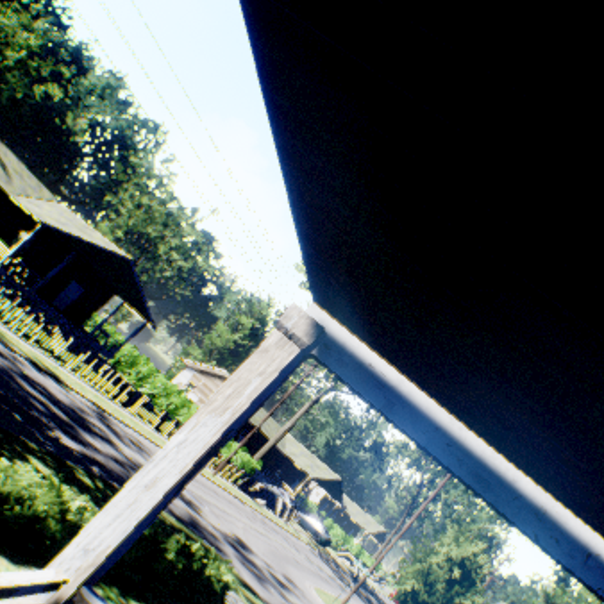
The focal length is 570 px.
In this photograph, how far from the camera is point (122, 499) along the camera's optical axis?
3703 mm

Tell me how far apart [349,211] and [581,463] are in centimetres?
171

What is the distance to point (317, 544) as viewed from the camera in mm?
51280

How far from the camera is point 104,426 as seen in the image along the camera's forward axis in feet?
72.9

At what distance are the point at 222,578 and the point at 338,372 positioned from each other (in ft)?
35.3

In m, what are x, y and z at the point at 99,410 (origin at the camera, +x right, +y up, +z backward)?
(-8.42, -4.83, -24.71)

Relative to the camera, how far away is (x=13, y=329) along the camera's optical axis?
995 inches

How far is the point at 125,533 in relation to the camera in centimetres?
361

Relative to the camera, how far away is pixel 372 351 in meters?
4.04

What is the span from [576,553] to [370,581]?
2665 inches

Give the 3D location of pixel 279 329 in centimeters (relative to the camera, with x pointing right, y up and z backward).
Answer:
(-13, -23, -406)

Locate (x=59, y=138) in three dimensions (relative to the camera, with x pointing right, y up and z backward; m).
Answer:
(-31.69, 20.60, -84.92)

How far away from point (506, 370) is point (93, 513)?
30.6 ft

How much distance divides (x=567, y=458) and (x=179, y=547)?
10.2m

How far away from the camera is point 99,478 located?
14.6m

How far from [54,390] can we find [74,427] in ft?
11.7

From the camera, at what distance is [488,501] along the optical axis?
11.5 feet

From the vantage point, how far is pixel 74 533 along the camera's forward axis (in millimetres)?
8999
